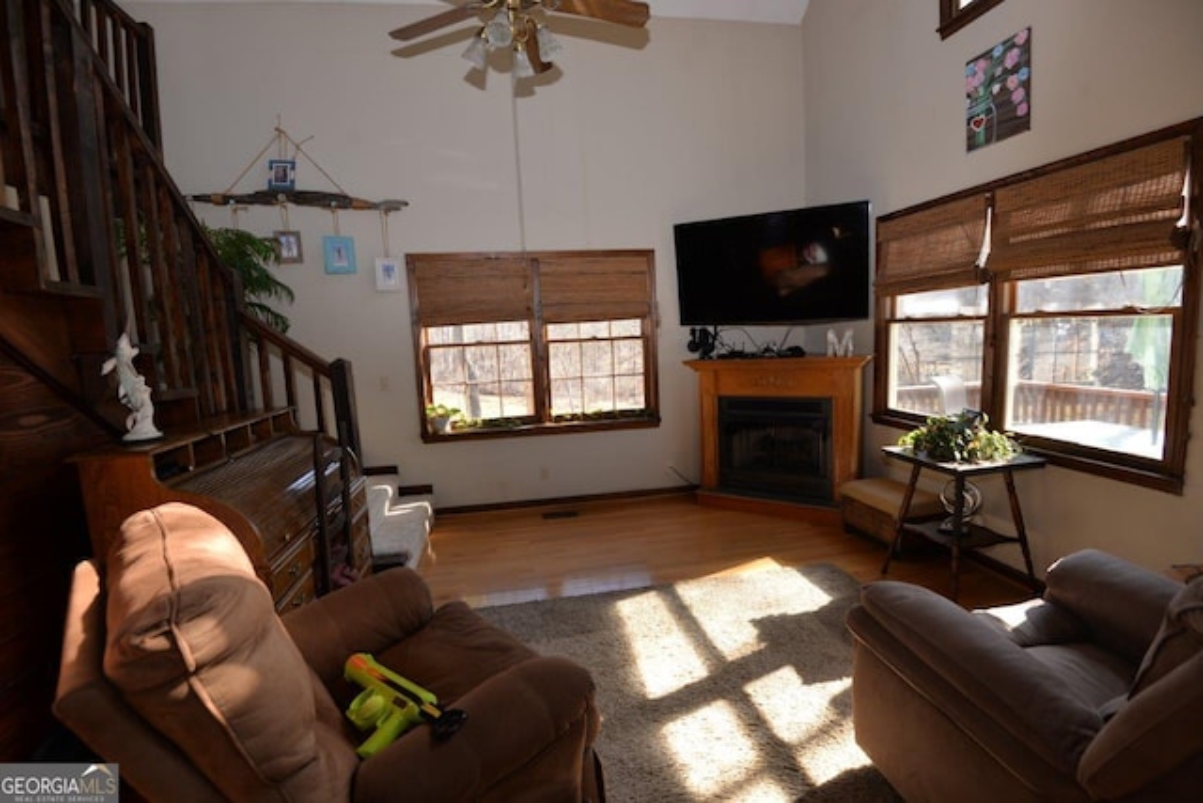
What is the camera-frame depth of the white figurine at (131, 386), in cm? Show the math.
Edges: (120, 335), (153, 440)
Real size parallel to the image plane: about 38.7 cm
Size in the image = sqrt((153 - 120)^2 + (440 - 335)^2) = 110 px
Focal length: about 580 px
Distance = focal length * real size / size in the image = 580 * 38.7 / 110 = 204.1 cm
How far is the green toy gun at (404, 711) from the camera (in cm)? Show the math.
Edges: (345, 714), (467, 715)
Real size parallel to the image plane: about 30.2 cm
Size in the image = sqrt((467 - 345)^2 + (715 - 714)^2) = 122 px
Distance = focal length * real size / size in the image = 580 * 30.2 / 122 = 143.6 cm
